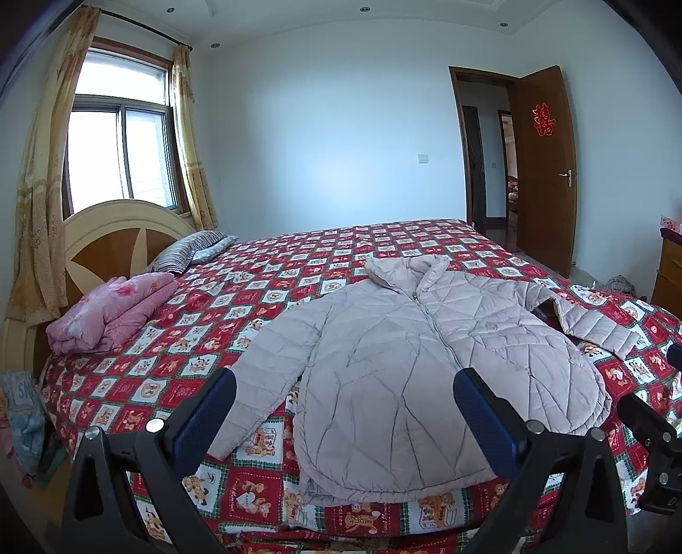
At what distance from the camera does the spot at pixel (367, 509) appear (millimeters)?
The camera is 239 millimeters from the spot at pixel (367, 509).
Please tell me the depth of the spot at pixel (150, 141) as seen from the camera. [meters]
1.373 meters or so.
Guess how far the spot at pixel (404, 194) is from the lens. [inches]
The depth is 91.3 inches.
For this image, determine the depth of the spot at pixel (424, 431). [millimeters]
Roughly 280 millimeters.
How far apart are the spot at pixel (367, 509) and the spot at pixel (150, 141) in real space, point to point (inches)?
Around 94.9 inches.
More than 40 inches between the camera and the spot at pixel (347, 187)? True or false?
True.
